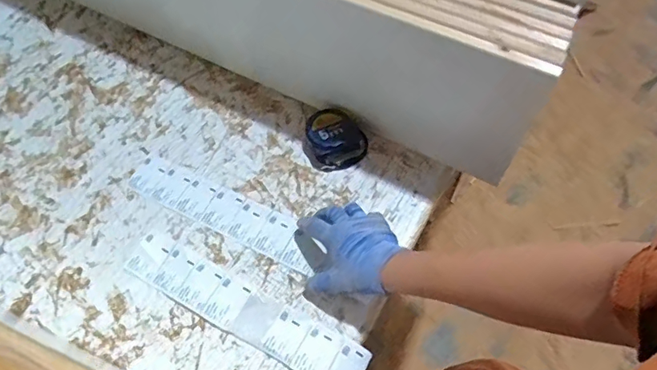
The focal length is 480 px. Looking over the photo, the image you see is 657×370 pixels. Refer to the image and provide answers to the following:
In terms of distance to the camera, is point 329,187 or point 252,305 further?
point 329,187

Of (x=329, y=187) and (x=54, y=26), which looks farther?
(x=54, y=26)

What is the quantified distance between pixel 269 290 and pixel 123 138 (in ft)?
1.07

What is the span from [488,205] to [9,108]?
116.8 centimetres

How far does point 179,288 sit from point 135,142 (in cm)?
24.4

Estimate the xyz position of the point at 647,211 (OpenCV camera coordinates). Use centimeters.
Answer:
(88.5, 7.4, 132.4)

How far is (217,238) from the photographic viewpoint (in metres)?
0.62

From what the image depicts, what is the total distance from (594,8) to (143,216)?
151.4 centimetres

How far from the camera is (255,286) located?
58.3cm

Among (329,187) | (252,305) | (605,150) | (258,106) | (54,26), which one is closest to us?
(252,305)

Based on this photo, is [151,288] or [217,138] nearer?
[151,288]

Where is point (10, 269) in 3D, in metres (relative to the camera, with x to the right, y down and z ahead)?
(-0.407, 0.108, 0.611)

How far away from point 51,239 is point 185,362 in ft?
0.83

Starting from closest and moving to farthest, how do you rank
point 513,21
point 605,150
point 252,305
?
1. point 513,21
2. point 252,305
3. point 605,150

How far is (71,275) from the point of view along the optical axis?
1.974 feet

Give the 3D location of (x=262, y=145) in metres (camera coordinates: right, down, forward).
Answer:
(-0.095, -0.057, 0.688)

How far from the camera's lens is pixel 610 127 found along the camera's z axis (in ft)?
4.54

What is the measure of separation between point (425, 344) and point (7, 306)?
98.4 centimetres

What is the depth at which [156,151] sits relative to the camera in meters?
0.69

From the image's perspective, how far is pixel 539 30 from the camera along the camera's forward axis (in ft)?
1.60

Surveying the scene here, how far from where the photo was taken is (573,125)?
4.589 feet

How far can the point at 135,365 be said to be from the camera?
1.788 feet

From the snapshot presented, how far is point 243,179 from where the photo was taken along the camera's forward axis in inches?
26.09
